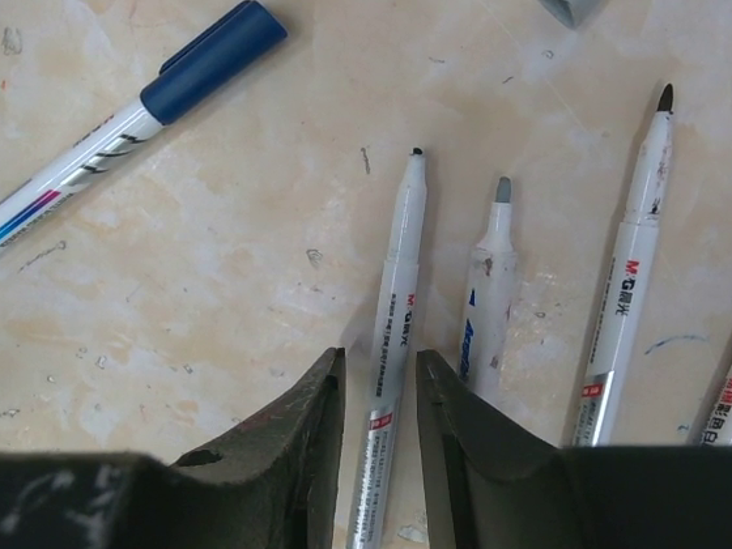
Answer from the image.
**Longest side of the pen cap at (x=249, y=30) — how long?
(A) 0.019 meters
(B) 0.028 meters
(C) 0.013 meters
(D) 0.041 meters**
D

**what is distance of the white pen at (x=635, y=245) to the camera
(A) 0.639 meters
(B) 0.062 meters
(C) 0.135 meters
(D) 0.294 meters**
C

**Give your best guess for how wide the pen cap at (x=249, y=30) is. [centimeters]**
1.3 centimeters.

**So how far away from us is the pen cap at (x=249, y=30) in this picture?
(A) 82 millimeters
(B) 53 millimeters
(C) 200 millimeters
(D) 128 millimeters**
D

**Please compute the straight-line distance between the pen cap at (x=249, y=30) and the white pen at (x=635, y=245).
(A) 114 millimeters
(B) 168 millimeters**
A

